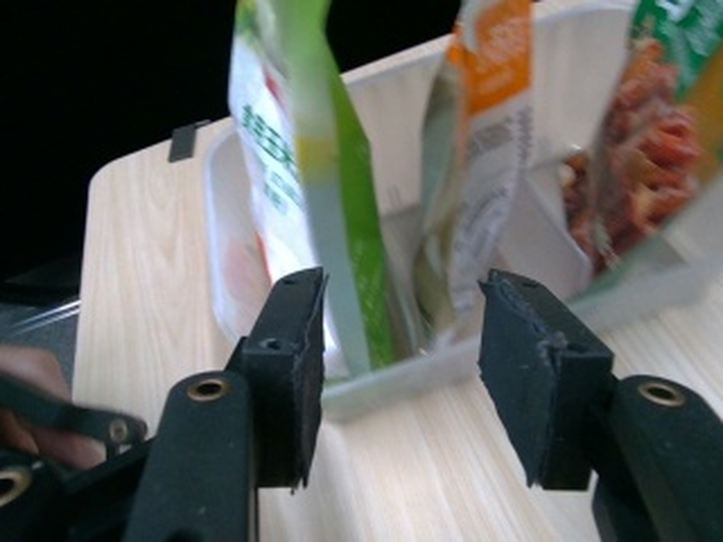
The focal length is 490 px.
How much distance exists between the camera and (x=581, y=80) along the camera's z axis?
0.951 ft

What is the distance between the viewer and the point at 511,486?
0.215m

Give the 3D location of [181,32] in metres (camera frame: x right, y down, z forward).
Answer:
(-0.292, -0.388, 0.791)

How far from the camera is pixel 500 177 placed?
21.7 cm

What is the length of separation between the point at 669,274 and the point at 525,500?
0.114 m

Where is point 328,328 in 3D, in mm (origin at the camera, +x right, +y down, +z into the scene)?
(-13, 22, 189)

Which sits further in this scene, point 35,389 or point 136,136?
point 136,136

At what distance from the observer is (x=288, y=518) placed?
22.6cm

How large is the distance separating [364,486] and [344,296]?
0.349 feet

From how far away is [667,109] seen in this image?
0.624 feet

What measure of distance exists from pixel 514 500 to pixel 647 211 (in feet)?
0.433

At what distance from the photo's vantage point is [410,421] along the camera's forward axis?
242mm

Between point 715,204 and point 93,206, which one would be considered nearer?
point 715,204

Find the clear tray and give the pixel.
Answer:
[376, 378]

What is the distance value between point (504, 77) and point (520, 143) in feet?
0.103

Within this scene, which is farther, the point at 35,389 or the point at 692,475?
the point at 35,389

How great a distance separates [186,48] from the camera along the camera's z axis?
0.811 metres

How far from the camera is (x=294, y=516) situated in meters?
0.226
